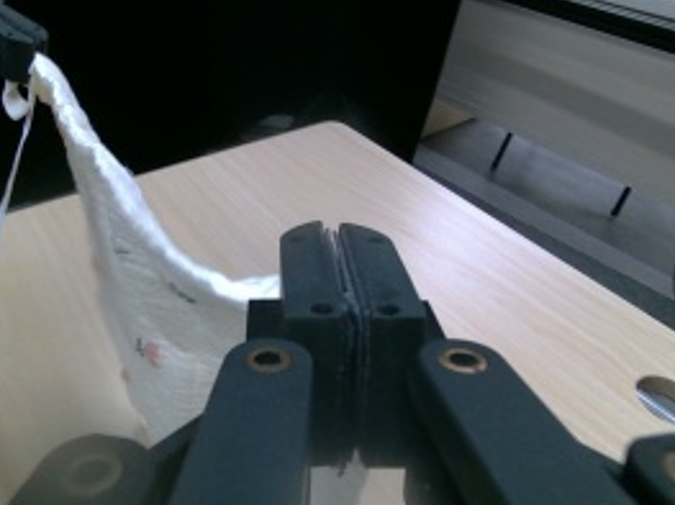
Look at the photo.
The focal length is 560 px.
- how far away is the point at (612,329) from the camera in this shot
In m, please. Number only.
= 0.56
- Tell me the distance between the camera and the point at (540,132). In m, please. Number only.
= 1.74
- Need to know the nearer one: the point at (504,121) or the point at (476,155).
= point at (504,121)
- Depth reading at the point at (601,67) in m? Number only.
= 1.53
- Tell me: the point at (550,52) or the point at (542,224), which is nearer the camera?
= point at (550,52)
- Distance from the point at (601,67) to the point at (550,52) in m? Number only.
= 0.15
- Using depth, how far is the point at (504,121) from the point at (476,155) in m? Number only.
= 0.40
